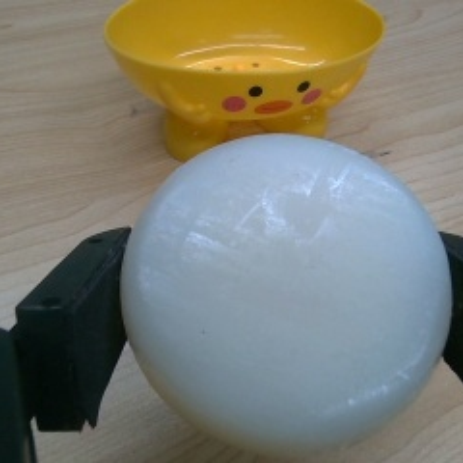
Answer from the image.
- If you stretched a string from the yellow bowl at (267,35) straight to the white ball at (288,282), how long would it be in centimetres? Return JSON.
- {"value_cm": 18.3}
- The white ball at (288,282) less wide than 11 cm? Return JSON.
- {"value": true}
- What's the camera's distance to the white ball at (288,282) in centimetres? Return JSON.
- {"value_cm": 7.5}
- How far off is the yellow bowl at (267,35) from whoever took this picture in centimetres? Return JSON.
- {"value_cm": 21.9}
